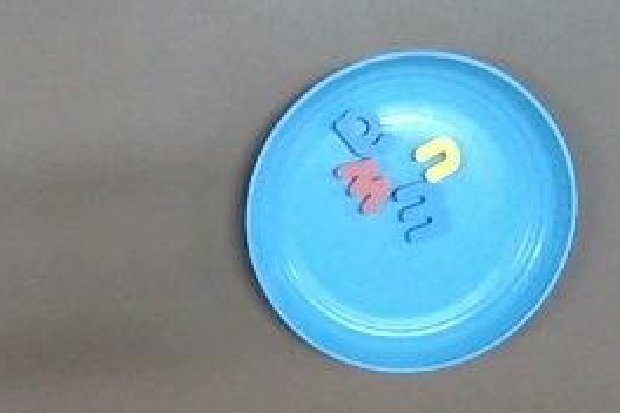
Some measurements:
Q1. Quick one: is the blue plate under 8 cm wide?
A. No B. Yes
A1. A

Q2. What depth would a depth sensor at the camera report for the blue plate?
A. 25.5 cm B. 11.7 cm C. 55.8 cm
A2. C

